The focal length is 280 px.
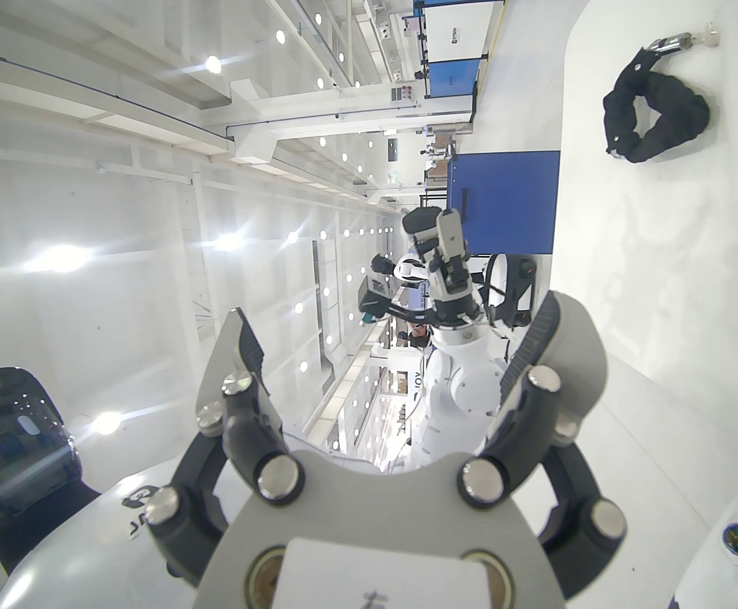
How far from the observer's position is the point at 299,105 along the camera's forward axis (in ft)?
13.84

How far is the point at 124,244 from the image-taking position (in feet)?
9.18

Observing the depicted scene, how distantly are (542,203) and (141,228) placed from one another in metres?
3.72

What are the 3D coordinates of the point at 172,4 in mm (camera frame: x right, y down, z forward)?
(-2459, -3628, 3059)

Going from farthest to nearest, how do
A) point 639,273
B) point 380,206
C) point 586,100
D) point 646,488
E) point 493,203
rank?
point 380,206 → point 493,203 → point 586,100 → point 639,273 → point 646,488

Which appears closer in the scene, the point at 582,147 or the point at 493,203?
the point at 582,147

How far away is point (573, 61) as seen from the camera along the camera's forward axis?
50.7cm

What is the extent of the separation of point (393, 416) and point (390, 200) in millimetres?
4897

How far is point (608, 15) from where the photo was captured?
37.7 cm

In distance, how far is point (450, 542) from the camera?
4.9 centimetres

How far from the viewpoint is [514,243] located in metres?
1.19

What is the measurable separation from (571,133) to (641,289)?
0.38 metres

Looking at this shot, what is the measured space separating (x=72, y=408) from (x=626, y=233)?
3.94 m

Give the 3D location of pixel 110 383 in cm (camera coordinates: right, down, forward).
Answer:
(-265.0, 92.8, 268.5)

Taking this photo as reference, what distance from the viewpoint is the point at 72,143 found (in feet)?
7.84

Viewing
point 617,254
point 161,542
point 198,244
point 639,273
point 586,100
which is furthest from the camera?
point 198,244

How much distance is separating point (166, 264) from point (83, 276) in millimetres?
805

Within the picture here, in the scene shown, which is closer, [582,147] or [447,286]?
[447,286]

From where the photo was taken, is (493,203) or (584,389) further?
(493,203)

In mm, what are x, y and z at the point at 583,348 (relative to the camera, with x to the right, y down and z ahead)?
(64, 16, 80)

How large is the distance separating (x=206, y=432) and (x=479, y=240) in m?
1.30

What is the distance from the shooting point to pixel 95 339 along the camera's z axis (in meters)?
2.57

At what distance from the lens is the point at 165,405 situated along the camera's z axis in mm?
3159
